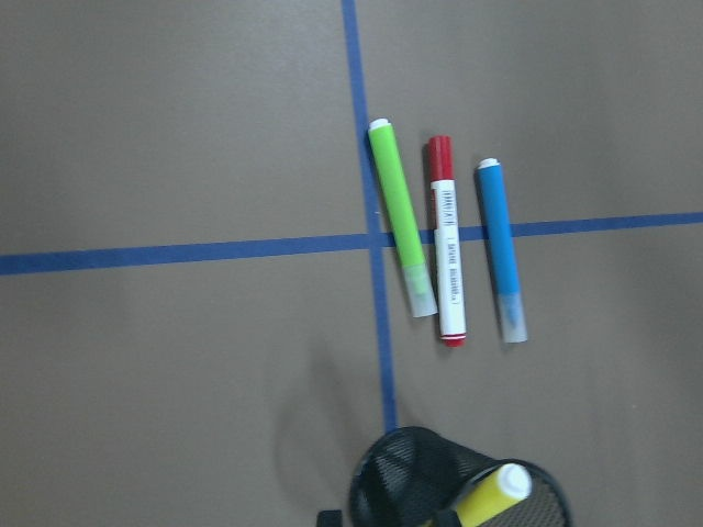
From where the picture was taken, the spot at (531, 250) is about 39.0 cm away.
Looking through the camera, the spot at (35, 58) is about 26.4 cm away.
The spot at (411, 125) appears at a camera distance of 35.4 cm.
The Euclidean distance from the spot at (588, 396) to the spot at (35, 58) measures 43.3 cm.
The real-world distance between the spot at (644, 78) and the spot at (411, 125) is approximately 25.4 cm.
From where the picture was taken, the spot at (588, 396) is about 40.3 cm away.
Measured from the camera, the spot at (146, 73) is 28.6 cm away.
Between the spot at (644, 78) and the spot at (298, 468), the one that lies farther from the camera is the spot at (644, 78).
